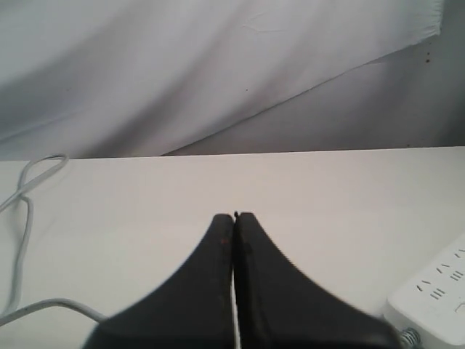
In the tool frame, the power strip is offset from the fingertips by 18.6 centimetres to the right, 17.9 centimetres down and 17.2 centimetres forward.
